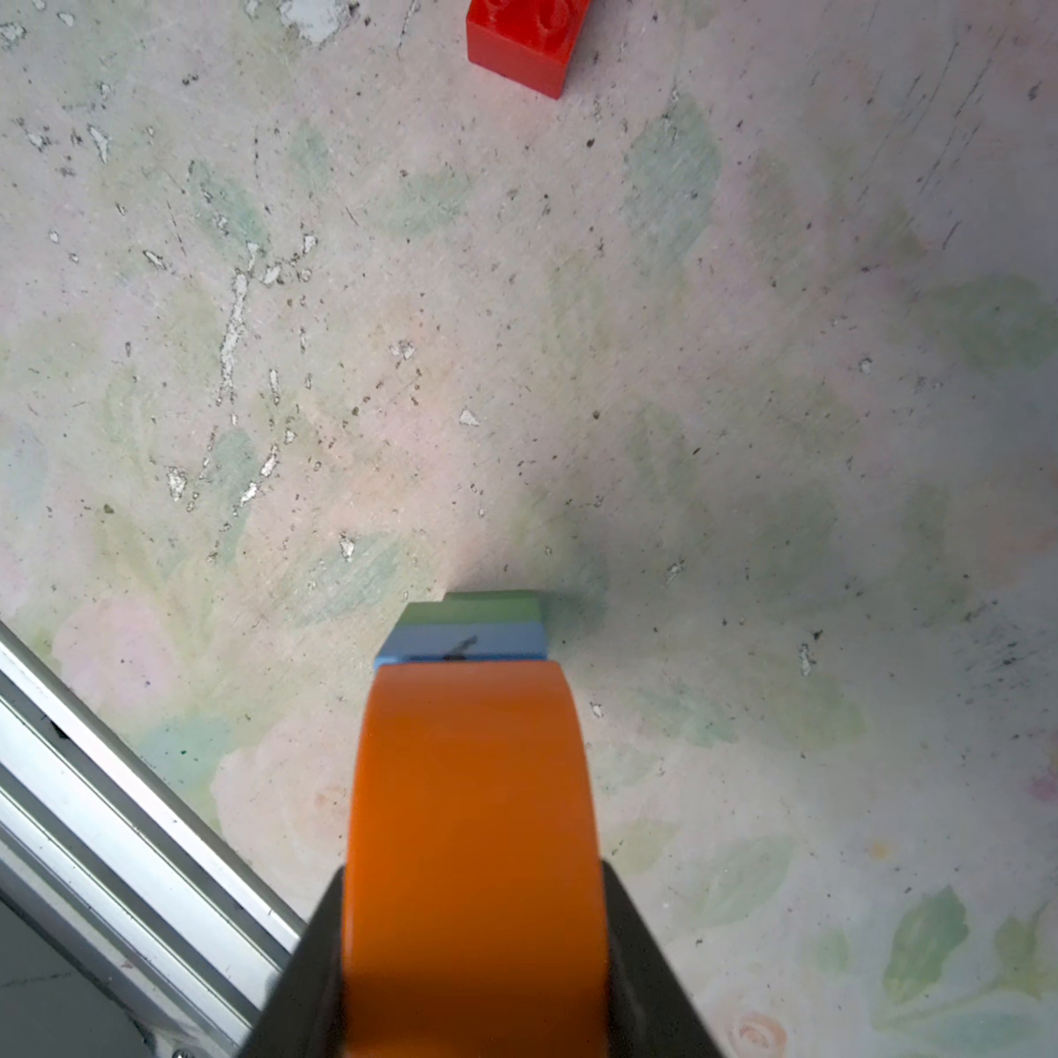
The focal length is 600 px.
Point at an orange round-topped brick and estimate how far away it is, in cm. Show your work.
Location: (473, 905)
Edges: (347, 859), (599, 859)
Size in the image = 599 - 347 = 252 px
Actual size ~ 3.1 cm
Distance = focal length * actual size / size in the image = 600 * 3.1 / 252 = 7.4 cm
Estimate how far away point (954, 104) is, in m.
0.193
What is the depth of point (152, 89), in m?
0.199
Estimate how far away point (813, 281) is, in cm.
20.2
